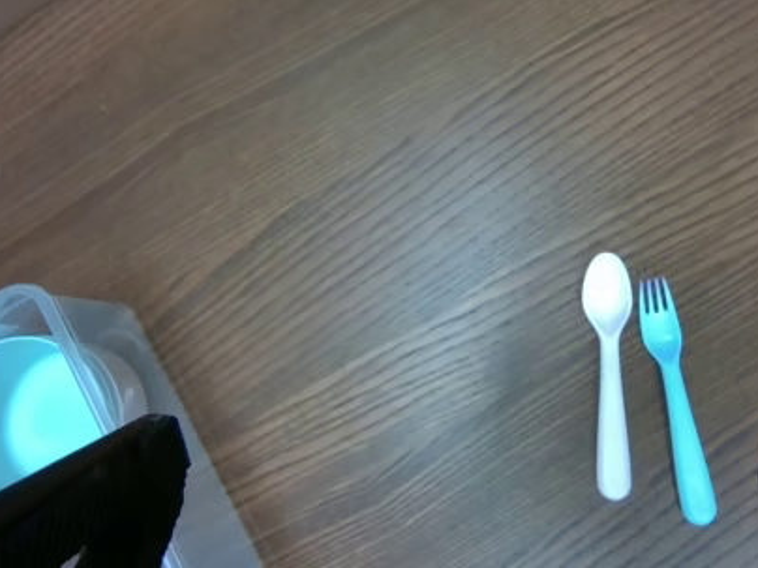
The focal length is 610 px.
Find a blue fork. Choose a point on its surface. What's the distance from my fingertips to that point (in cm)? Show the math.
Where the fingertips would meet: pixel (462, 451), depth ≈ 9.5 cm
Blue fork: pixel (659, 313), depth ≈ 40.2 cm
Forward = object depth − fingertip depth = 40.2 − 9.5 = 30.7 cm
Right of the fingertips ≈ 13.0 cm
Down from the fingertips ≈ 2.2 cm
Total distance = √(forward² + right² + down²) = √(30.7² + 13.0² + 2.2²) = 33.4 cm
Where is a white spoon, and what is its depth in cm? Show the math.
Pixel: (608, 285)
Edges: (606, 254), (606, 497)
Apparent size = 497 − 254 = 243 px
Real size ≈ 15.8 cm
Depth = focal length × real size / apparent size = 610 × 15.8 / 243 = 39.7 cm
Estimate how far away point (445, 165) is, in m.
0.440
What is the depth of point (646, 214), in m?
0.420
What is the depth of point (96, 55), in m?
0.482
